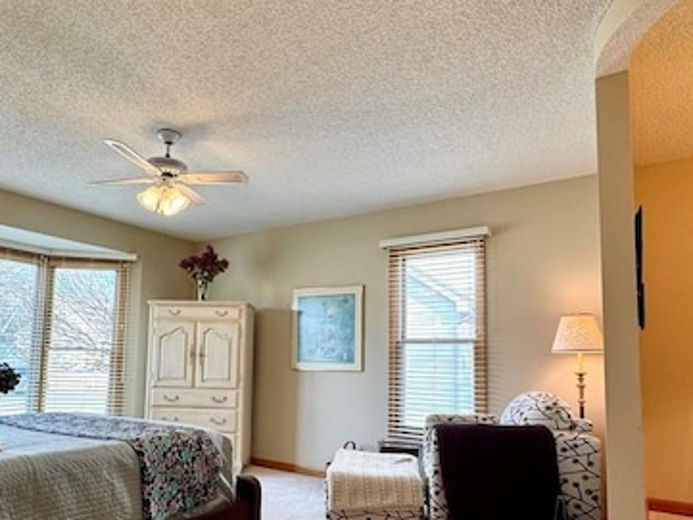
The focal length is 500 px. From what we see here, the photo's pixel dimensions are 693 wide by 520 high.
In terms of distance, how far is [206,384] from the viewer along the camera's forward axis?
469 centimetres

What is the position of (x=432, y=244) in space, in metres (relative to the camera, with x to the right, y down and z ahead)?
(0.72, -0.10, 4.48)

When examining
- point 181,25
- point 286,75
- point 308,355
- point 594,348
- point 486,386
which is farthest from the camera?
point 308,355

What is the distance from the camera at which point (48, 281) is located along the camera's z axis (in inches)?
190

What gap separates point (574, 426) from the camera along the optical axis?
3.01 metres

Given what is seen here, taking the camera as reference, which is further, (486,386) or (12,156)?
(486,386)

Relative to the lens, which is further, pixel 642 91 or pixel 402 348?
pixel 402 348

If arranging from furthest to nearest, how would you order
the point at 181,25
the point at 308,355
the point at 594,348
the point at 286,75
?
1. the point at 308,355
2. the point at 594,348
3. the point at 286,75
4. the point at 181,25

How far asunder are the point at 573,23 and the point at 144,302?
14.6 ft

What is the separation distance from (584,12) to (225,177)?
1.83 metres

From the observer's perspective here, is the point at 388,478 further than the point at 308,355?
No

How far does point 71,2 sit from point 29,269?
3.56m

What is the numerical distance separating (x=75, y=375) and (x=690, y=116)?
5318 millimetres

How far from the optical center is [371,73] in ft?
8.38

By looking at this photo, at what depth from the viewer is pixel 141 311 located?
5.14m

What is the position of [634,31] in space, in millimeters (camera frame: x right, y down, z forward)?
(1082, -850, 2136)

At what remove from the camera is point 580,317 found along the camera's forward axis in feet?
11.6

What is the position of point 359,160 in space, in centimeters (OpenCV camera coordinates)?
(7, -66, 360)

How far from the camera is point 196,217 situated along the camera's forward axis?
494 centimetres

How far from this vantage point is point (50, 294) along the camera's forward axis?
4811mm

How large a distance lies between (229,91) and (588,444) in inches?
104

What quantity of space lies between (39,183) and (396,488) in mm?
3528

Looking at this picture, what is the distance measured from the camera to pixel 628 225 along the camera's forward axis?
222cm
